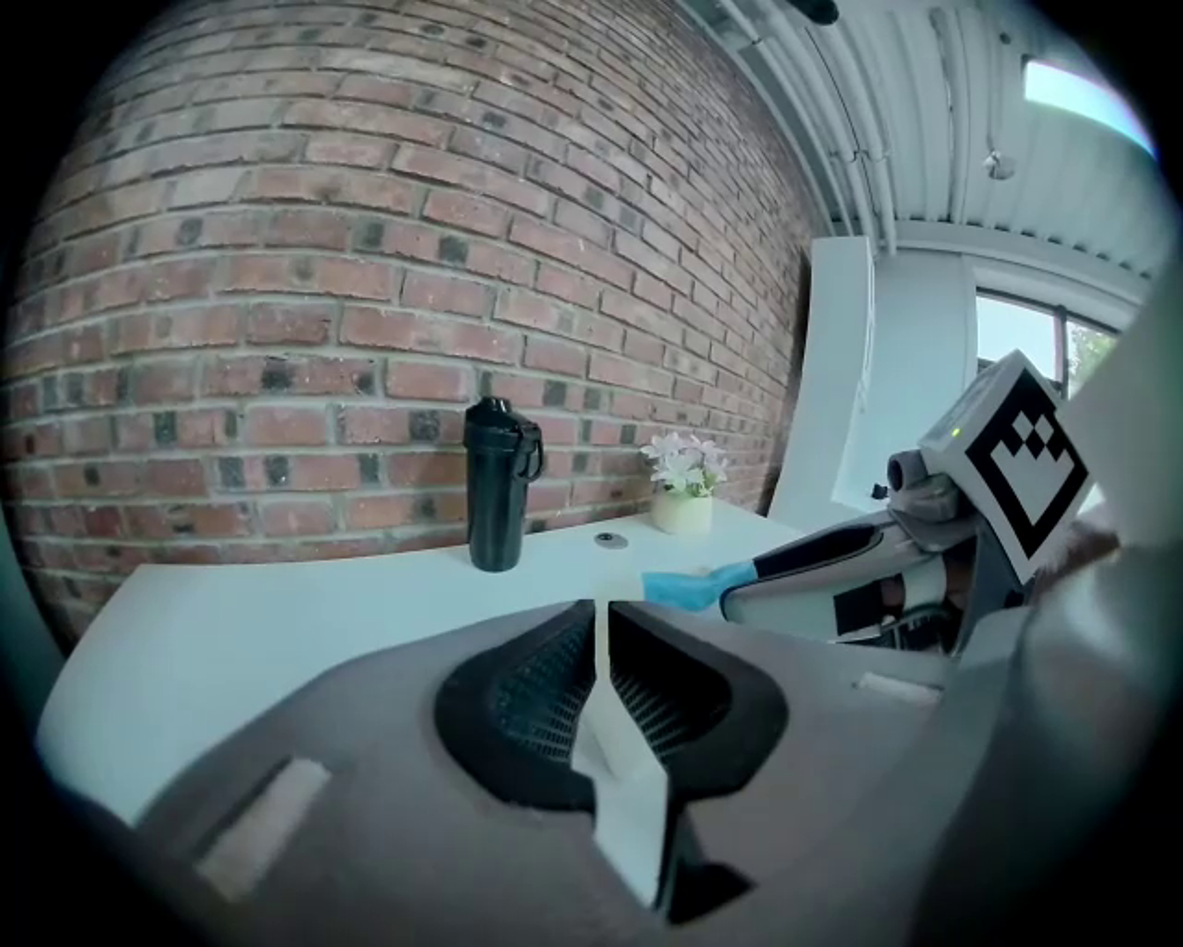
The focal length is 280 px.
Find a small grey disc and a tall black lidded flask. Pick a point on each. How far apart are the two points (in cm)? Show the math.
Small grey disc: pixel (610, 541), depth ≈ 46.1 cm
Tall black lidded flask: pixel (496, 485), depth ≈ 29.8 cm
Difference across the image ≈ 17.1 cm
Depth difference = 46.1 - 29.8 = 16.3 cm
Straight-line distance = √(difference across the image² + depth difference²) = √(17.1² + 16.3²) = 23.6 cm
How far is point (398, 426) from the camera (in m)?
0.305
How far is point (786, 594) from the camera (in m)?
0.105
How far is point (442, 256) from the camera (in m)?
0.271
